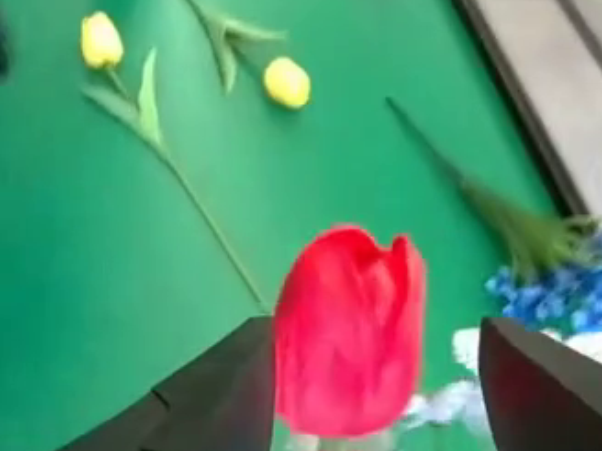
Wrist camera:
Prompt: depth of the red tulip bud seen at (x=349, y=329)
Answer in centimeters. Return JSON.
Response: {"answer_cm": 11.2}

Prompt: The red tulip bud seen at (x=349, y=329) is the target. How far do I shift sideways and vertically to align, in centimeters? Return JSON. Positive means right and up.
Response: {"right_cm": -0.4, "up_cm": 0.2}

